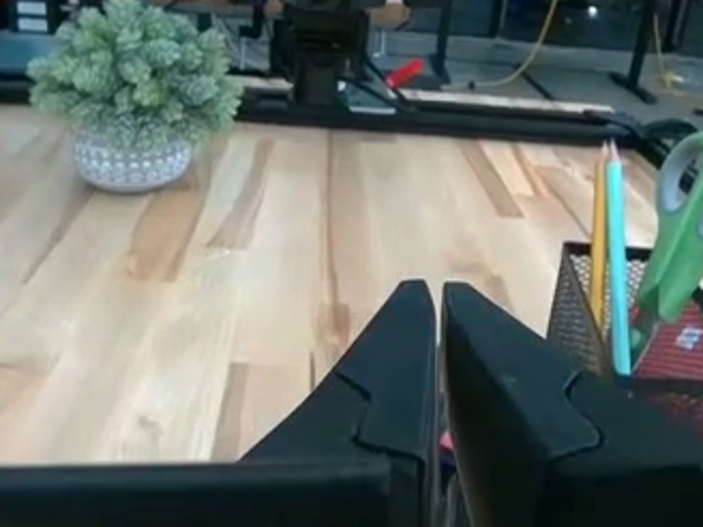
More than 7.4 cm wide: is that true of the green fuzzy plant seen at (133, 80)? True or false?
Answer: true
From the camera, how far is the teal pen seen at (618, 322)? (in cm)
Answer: 29.3
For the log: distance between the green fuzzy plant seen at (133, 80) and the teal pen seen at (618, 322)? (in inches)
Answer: 14.3
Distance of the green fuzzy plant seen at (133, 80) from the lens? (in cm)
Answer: 49.1
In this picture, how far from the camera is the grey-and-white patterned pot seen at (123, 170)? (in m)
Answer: 0.529
